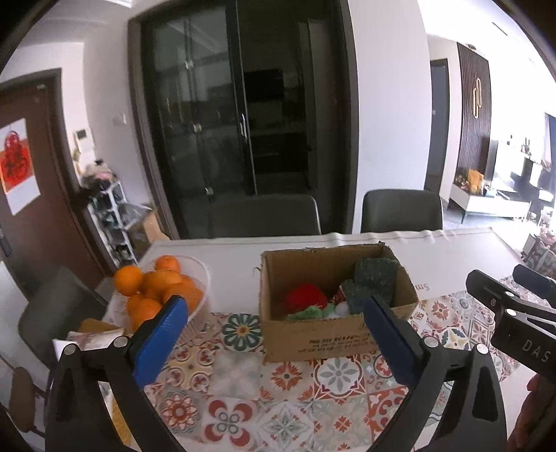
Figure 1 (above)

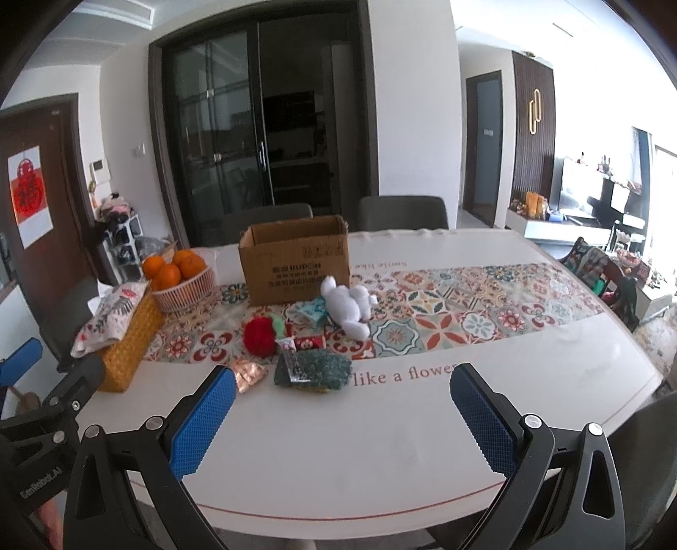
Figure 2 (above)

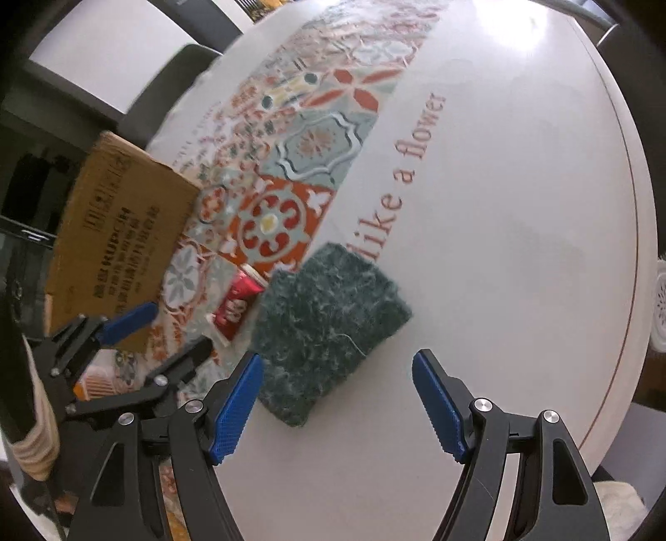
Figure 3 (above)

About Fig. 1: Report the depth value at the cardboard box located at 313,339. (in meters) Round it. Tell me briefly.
It's about 0.29 m away.
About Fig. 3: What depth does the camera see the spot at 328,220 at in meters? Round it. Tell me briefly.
Estimated at 0.20 m.
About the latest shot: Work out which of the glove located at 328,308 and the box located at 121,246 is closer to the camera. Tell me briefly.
Pretty sure it's the glove.
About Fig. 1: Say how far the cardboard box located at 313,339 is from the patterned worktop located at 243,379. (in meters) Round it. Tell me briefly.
Around 0.16 m, point to point.
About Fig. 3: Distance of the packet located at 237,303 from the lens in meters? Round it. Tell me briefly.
Depth: 0.20 m.
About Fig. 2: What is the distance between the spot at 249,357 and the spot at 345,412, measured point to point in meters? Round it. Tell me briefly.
Around 0.21 m.
